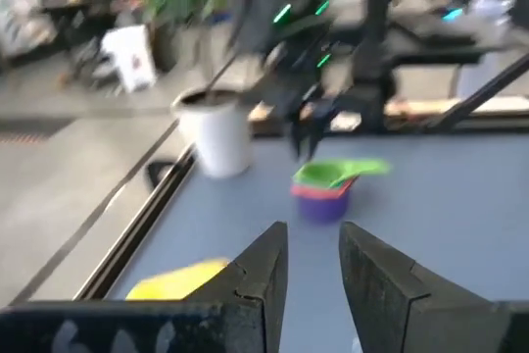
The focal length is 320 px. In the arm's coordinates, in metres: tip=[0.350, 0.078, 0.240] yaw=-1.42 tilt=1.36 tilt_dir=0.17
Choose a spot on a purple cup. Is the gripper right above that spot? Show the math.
Purple cup: pixel (322, 210)
Where the gripper would land: below the image
Gap right in the image ≈ 0.020 m
Gap up in the image ≈ 0.274 m
Image right, in the arm's axes = (cos(yaw), sin(yaw)) = (cos(-1.42), sin(-1.42)) = (0.150, -0.989)
Image up, in the arm's axes = (-sin(yaw), cos(yaw)) = (0.989, 0.150)
Move = gap right · image right + gap up · image up = 0.020 · (0.150, -0.989) + 0.274 · (0.989, 0.150) = (0.274, 0.021) m
Target = tip + move = (0.350, 0.078) + (0.274, 0.021) = (0.624, 0.099) m
Distance to move = √(0.274² + 0.021²) = 0.275 m
Lined up (within 0.02 m)? 0.275 ≥ 0.02, so no
